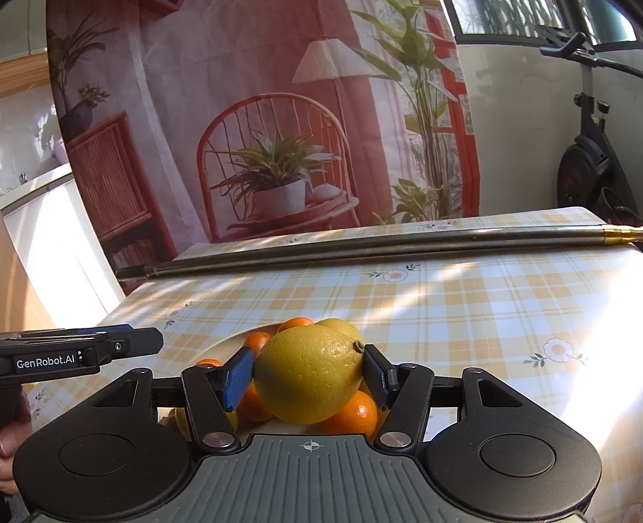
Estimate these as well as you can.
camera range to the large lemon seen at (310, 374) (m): 0.12
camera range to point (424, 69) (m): 0.71
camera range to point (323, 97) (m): 0.69
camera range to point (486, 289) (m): 0.29
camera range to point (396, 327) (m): 0.28
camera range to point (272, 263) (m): 0.47
